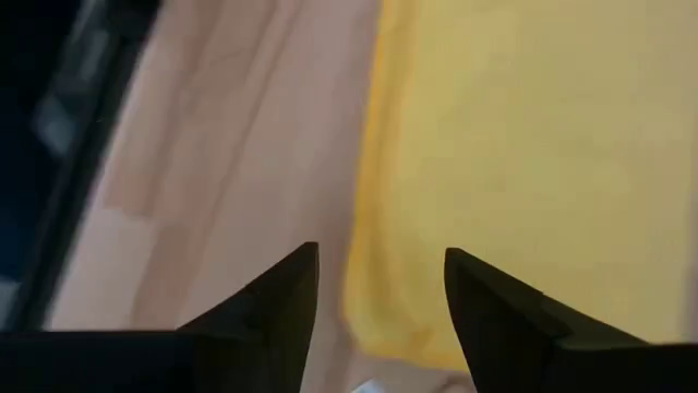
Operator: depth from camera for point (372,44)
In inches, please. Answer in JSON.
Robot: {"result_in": 6.6}
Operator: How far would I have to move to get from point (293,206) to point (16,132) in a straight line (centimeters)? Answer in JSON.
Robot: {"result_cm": 13.6}
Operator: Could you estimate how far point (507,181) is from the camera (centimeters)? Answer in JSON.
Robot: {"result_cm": 16.1}
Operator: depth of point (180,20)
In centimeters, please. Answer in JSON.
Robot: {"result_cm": 16.8}
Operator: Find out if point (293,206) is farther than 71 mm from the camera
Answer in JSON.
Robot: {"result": true}
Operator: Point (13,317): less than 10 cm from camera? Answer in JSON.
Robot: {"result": false}
